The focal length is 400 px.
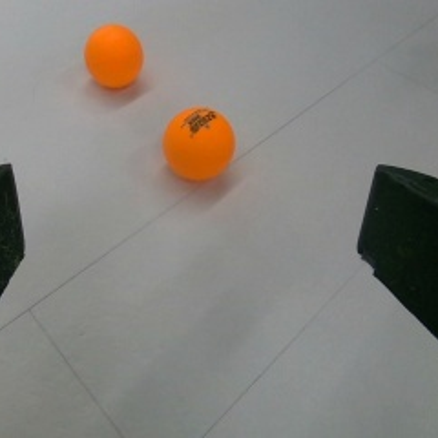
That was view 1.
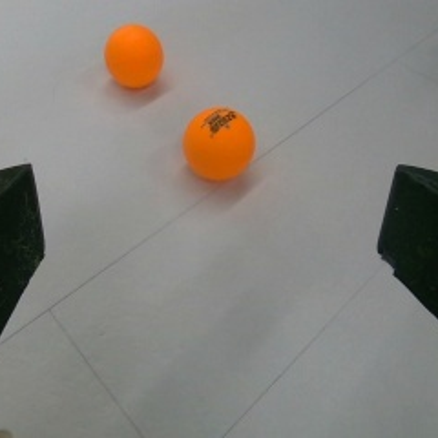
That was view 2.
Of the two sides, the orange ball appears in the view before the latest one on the left.
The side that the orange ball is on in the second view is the left.
